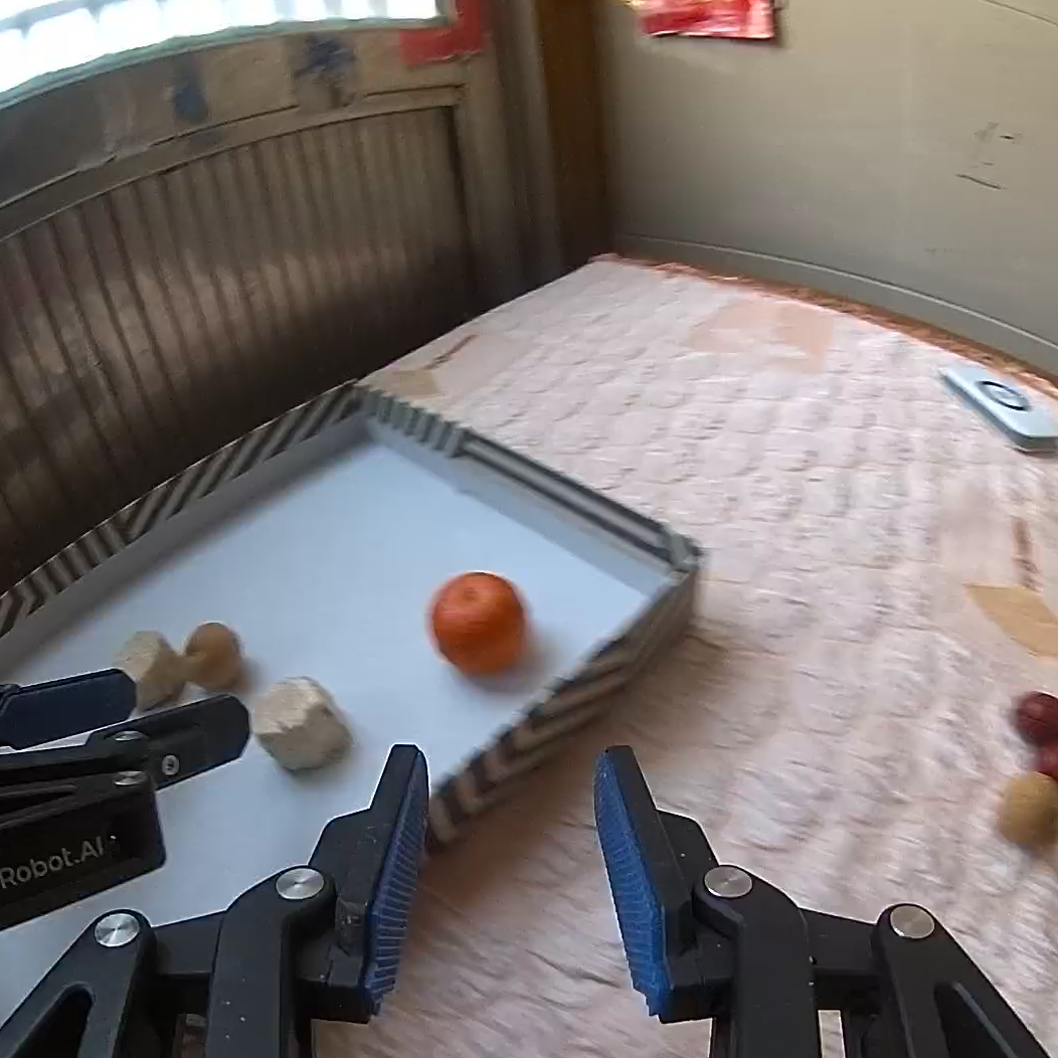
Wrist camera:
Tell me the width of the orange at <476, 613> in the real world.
Approximately 32 mm.
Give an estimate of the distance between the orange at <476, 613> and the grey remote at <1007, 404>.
Approximately 391 mm.
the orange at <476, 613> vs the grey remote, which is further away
The grey remote.
